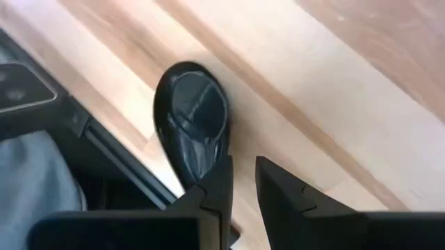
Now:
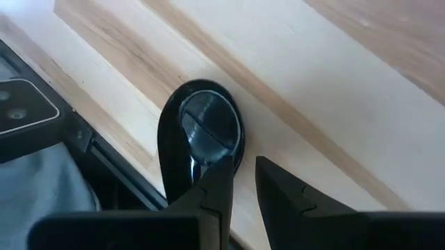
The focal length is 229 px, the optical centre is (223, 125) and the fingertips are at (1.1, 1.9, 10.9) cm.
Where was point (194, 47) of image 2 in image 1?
[190, 35]
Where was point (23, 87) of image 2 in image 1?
[20, 70]
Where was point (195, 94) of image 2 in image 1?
[183, 75]
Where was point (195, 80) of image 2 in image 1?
[183, 62]
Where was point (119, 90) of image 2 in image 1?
[117, 75]
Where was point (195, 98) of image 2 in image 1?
[183, 79]
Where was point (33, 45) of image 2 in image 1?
[32, 31]
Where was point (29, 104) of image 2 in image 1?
[26, 86]
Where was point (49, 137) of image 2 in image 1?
[45, 120]
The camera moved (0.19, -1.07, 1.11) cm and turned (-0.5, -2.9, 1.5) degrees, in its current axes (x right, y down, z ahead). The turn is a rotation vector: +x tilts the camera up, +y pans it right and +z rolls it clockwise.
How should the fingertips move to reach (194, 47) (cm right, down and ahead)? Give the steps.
Same point in image 1: (190, 35)
Lens distortion: small
Corrected for the turn = (190, 35) rotated by (0.5, 2.9, -1.5) degrees = (199, 34)
Disparity in y = 34 − 47 = -13 px
Pixels from centre = 34 − 125 = -91 px
Depth = (focal length × move down − pixels from centre × move ahead) / disparity = (229 × (-1.07) − (-91) × 1.11) / (-13) = (-245.03 − (-101.01)) / (-13) = -144.02 / (-13) = 11.1 cm
Right of the camera = (x − centre x) × depth / focal length = (194 − 223) × 11.1 / 229 = -1.4 cm
Down from the camera = (y − centre y) × depth / focal length = (47 − 125) × 11.1 / 229 = -3.8 cm
From the fingertips = (right, down, depth) − fingertips = (-1.4, -3.8, 11.1) − (1.1, 1.9, 10.9) = (-2.5, -5.7, 0.2) cm
Between the fingers? no
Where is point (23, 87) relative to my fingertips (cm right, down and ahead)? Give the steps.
Same point in image 1: (20, 70)
Lens distortion: small
Corrected for the turn = (20, 70) rotated by (0.5, 2.9, -1.5) degrees = (38, 75)
Disparity in x = 38 − 23 = 15 px
Pixels from centre = 38 − 223 = -185 px
Depth = (focal length × move right − pixels from centre × move ahead) / disparity = (229 × 0.19 − (-185) × 1.11) / 15 = (43.51 − (-205.35)) / 15 = 248.86 / 15 = 16.6 cm
Right of the camera ≈ -14.7 cm
Down from the camera ≈ -2.8 cm
From the fingertips = (right, down, depth) − fingertips = (-14.7, -2.8, 16.6) − (1.1, 1.9, 10.9) = (-15.8, -4.7, 5.7) cm
Between the fingers? no
